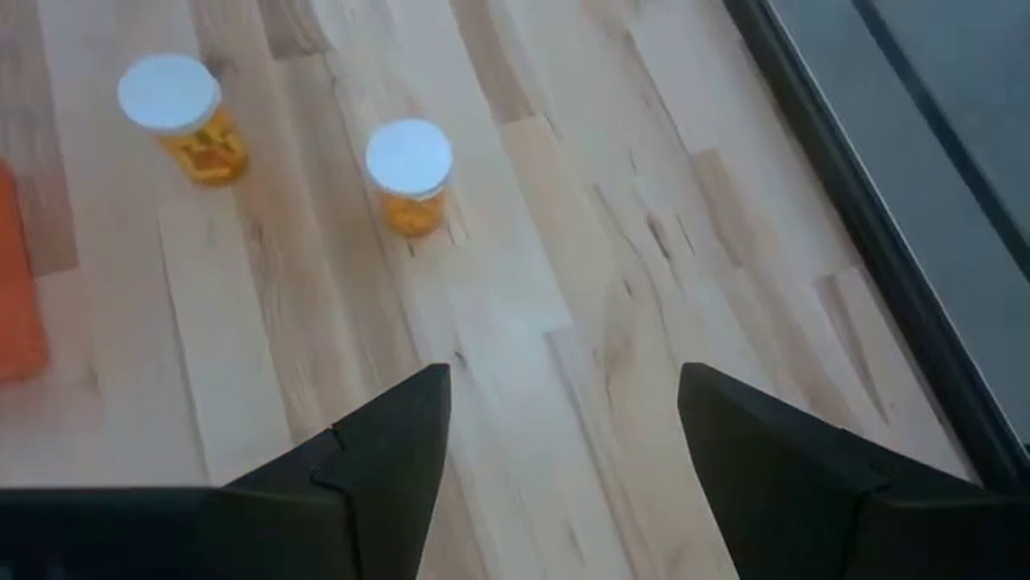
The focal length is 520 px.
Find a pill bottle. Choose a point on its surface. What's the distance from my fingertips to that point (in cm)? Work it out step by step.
Where the fingertips would meet: pixel (565, 382), depth ~ 10.9 cm
Pill bottle: pixel (169, 91), depth ~ 26.2 cm
Ahead = object depth - fingertip depth = 26.2 - 10.9 = 15.3 cm
Right of the fingertips ~ -18.6 cm
Down from the fingertips ~ -12.1 cm
Total distance = sqrt(ahead**2 + right**2 + down**2) = sqrt(15.3**2 + (-18.6)**2 + (-12.1)**2) = 27.0 cm
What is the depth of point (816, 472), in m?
0.06
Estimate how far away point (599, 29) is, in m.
0.40
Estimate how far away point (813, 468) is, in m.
0.07
